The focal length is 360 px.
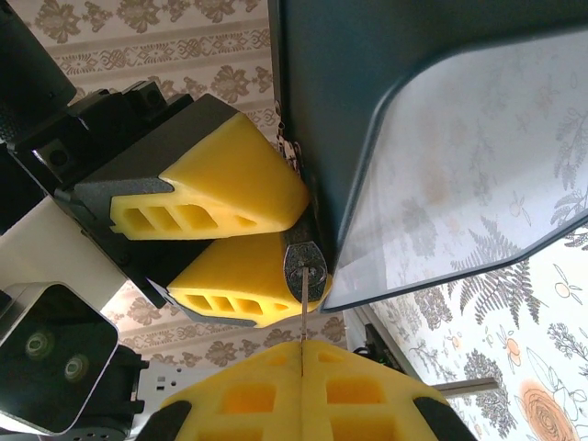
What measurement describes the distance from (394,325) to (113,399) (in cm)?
33.8

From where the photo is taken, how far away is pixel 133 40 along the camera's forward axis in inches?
25.03

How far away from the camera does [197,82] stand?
668 mm

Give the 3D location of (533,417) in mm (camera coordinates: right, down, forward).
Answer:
(150, 125, 225)

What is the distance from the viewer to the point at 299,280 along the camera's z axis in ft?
0.373

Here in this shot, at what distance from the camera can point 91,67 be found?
2.090 feet

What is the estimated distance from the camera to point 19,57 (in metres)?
0.161

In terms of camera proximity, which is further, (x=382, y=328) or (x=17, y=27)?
(x=382, y=328)

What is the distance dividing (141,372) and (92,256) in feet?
1.041

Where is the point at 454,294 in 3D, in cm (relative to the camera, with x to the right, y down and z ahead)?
(13.1, 6.2, 29.6)

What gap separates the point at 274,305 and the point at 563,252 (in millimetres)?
149

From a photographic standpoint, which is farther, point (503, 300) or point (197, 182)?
point (503, 300)

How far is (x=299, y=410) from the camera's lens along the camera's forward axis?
6.0cm

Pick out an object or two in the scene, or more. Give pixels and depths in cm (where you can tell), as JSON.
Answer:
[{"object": "key", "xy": [303, 317]}, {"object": "padlock", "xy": [311, 260], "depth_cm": 10.8}]

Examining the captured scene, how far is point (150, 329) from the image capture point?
0.784 m

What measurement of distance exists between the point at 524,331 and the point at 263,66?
61.7cm

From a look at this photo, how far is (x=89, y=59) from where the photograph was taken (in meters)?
0.634

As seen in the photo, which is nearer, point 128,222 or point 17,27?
point 128,222
